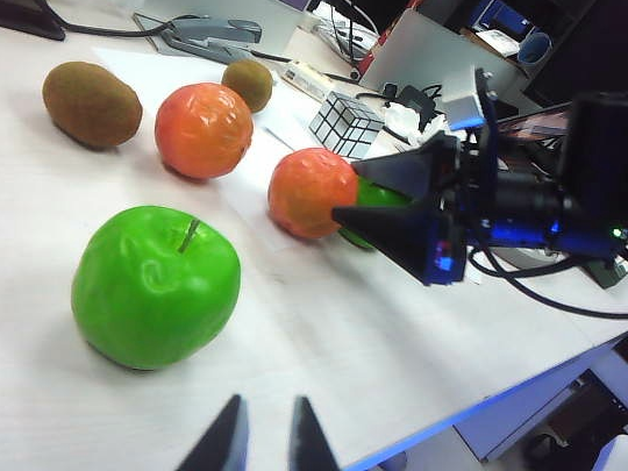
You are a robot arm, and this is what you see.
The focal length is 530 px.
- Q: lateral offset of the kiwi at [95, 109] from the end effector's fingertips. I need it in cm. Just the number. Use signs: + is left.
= 15.3
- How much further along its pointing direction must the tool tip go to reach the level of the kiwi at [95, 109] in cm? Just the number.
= 29.1
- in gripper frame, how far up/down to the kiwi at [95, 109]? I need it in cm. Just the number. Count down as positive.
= 5.1
